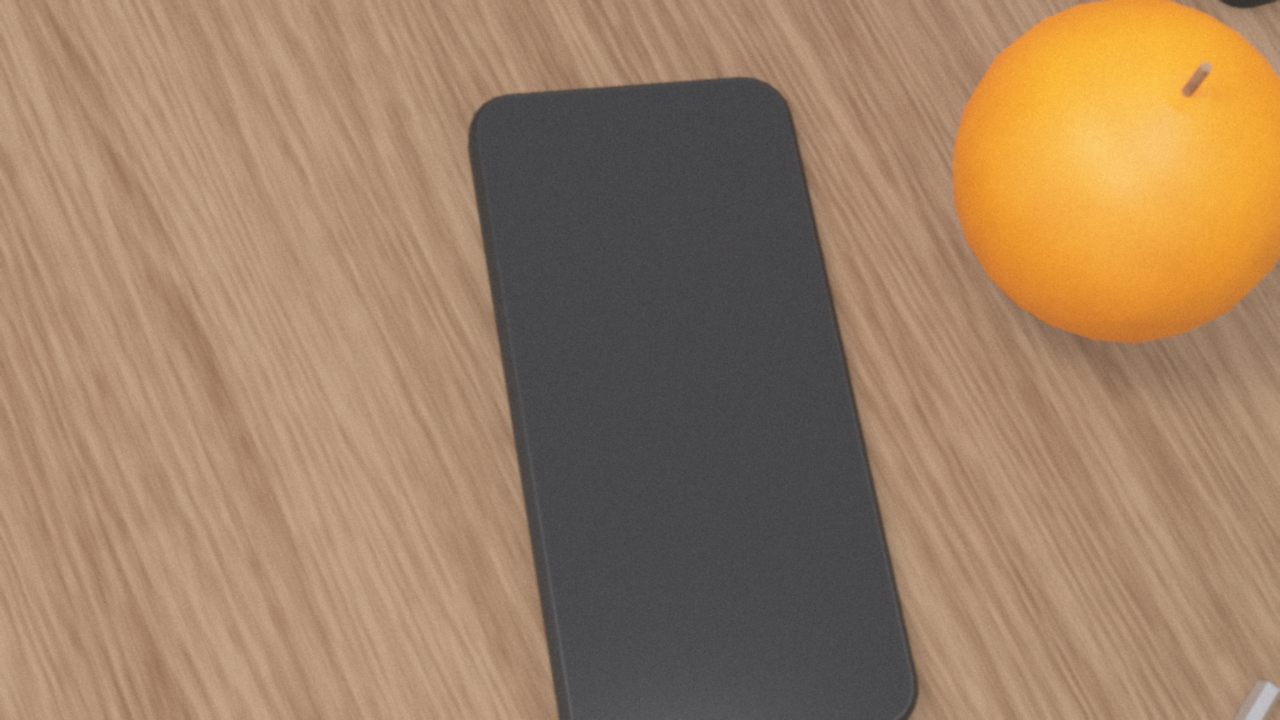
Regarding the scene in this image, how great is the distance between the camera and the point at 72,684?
16.89 inches

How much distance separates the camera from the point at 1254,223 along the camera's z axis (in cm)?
44.4

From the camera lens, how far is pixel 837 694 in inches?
17.49

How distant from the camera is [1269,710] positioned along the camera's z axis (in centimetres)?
46.2

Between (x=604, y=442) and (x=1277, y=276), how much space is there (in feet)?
0.564

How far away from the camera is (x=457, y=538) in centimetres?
45.3

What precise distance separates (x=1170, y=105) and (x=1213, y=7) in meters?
0.110

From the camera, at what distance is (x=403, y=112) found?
0.491 meters

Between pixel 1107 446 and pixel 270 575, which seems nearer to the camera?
pixel 270 575

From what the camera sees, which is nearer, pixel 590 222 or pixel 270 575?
pixel 270 575

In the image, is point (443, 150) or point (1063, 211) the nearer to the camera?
point (1063, 211)

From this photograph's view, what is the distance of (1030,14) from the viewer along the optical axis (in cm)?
52.8

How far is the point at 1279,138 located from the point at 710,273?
125 millimetres

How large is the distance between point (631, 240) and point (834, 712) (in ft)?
0.373

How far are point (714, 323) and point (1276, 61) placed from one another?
16.9 centimetres

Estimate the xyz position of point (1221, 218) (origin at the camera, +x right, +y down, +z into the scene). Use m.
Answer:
(0.120, -0.029, 0.440)

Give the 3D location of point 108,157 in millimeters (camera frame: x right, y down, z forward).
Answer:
(-118, -45, 475)

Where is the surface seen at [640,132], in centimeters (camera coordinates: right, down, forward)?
(0.0, -5.2, 48.9)

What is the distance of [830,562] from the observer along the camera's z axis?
0.455 m

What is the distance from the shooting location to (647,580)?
0.447 m

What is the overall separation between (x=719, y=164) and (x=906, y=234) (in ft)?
0.156
